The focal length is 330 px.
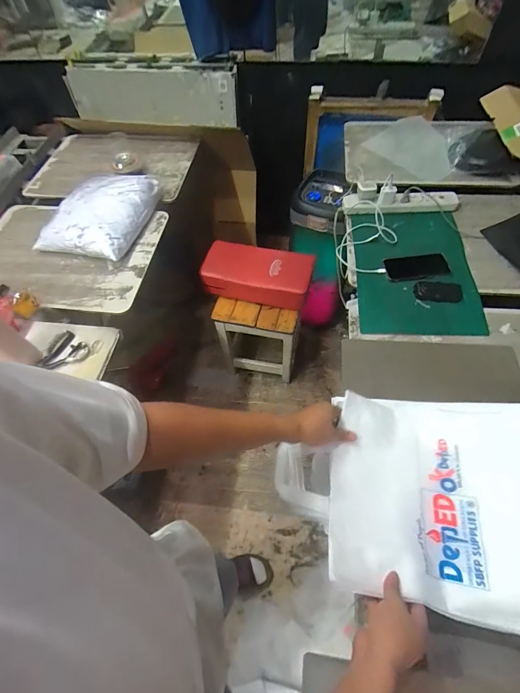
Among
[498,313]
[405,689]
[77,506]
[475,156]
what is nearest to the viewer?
[77,506]

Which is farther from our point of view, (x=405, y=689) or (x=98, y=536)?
(x=405, y=689)

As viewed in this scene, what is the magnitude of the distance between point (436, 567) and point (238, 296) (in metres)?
0.964

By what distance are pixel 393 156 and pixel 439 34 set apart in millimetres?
703

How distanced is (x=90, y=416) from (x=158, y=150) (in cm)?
124.2

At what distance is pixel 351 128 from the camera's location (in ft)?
4.139

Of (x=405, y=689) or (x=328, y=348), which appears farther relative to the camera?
(x=328, y=348)

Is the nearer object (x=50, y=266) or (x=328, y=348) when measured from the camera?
(x=50, y=266)

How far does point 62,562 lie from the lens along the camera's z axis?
21.8 centimetres

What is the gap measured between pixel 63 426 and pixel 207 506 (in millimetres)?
1182

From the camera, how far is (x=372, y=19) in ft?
5.620

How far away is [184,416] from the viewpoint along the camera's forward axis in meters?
0.427

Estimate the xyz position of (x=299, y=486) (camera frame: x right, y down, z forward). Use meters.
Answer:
(0.073, 0.258, 0.605)

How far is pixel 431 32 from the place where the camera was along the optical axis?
1470 mm

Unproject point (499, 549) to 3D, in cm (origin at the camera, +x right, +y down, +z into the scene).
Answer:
(36.3, 30.8, 49.9)

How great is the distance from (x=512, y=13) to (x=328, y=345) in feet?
4.272

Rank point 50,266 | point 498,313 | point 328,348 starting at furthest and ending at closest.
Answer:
point 328,348
point 50,266
point 498,313

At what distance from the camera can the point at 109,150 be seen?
46.35 inches

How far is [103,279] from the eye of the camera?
90.2 centimetres

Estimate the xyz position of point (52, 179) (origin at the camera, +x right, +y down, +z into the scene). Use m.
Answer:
(-0.713, -0.575, 1.133)

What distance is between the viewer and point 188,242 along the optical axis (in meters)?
1.760

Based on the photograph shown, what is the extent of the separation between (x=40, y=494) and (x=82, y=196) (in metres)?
0.970

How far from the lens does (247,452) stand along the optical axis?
1403mm
